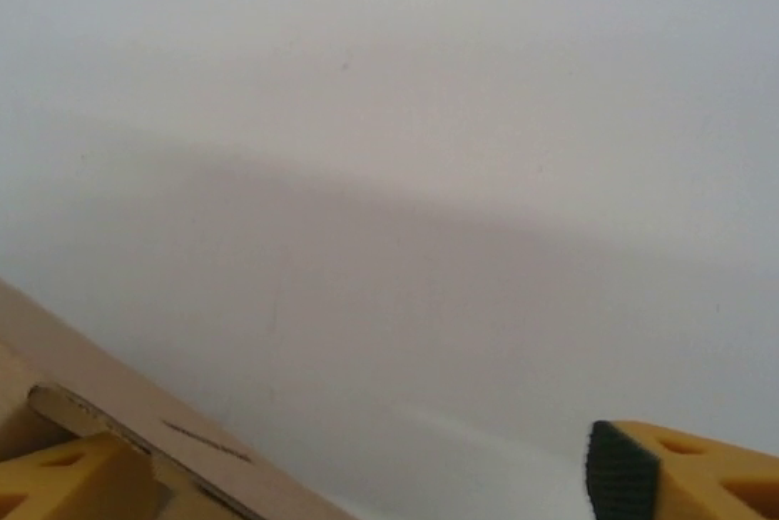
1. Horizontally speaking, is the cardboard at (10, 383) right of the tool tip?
no
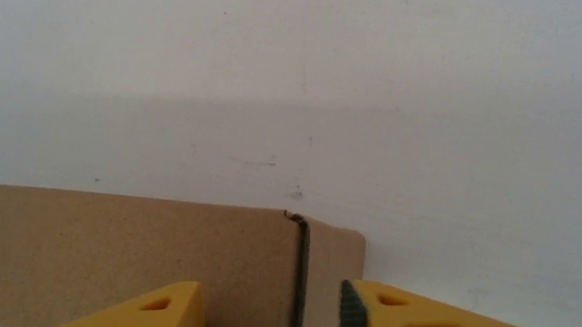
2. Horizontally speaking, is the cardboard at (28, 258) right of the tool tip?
no
